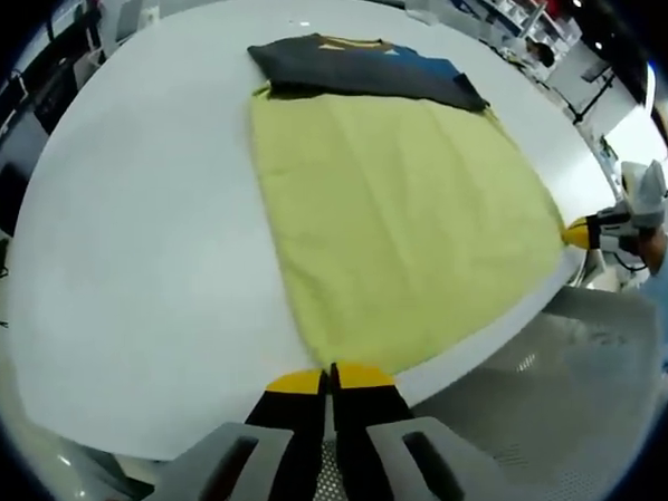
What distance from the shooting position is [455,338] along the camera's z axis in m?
0.139

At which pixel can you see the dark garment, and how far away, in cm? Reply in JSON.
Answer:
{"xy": [361, 69], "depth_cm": 22.6}

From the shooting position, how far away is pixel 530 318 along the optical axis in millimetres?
158

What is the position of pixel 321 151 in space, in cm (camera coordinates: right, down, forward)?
(-1.0, -7.6, 16.9)

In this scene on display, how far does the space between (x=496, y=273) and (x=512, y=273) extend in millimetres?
24

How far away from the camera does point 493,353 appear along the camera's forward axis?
141 mm

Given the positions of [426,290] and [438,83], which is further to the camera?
[438,83]

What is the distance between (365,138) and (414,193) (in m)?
0.062

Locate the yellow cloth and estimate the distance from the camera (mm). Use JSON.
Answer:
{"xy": [401, 229], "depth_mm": 158}

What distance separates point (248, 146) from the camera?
16.1 cm

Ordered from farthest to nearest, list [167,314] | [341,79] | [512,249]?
[341,79] > [512,249] > [167,314]

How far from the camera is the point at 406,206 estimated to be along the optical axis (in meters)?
0.165

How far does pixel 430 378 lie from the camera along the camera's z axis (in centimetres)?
12.7

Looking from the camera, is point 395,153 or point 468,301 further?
point 395,153

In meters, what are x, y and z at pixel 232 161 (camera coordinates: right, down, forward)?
(-0.074, -0.066, 0.155)

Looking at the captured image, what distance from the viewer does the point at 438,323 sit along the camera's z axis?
0.140 metres

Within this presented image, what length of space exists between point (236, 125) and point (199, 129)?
0.112ft

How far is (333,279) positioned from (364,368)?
55 mm

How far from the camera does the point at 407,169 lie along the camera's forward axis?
17.9cm
